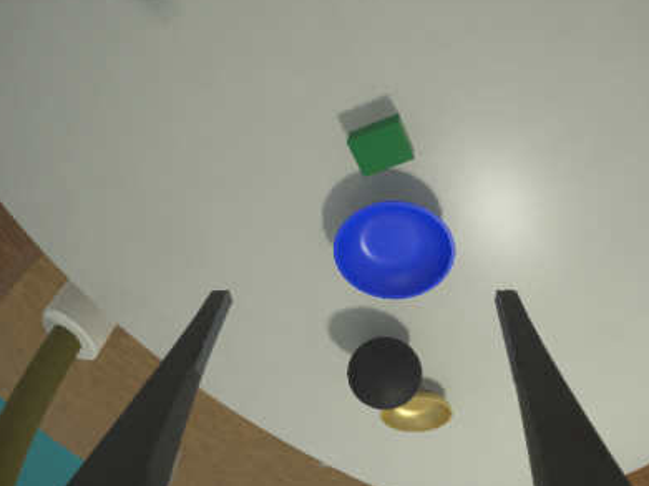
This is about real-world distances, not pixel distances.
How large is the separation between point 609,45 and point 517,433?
47.9cm

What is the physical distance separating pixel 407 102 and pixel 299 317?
0.706 feet

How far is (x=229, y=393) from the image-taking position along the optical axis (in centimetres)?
46.8

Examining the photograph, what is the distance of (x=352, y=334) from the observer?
0.366 meters

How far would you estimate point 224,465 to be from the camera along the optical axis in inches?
92.96

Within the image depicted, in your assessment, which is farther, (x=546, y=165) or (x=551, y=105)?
(x=546, y=165)

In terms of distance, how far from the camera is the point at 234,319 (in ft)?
1.246

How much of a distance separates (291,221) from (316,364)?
173 mm

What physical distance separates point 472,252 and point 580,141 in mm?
118

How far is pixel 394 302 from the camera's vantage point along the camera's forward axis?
0.335 m

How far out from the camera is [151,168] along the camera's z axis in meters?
0.295

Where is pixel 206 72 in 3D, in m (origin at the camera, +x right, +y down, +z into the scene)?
(-0.083, -0.111, 0.244)

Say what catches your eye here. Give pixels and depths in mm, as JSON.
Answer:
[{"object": "block", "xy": [380, 145], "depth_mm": 237}, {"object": "bowl", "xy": [394, 249], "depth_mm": 298}, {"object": "ball", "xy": [384, 374], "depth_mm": 311}]

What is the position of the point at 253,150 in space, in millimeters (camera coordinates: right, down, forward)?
(-51, -64, 273)

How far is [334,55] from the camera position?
0.226 meters

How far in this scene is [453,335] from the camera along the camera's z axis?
350 mm
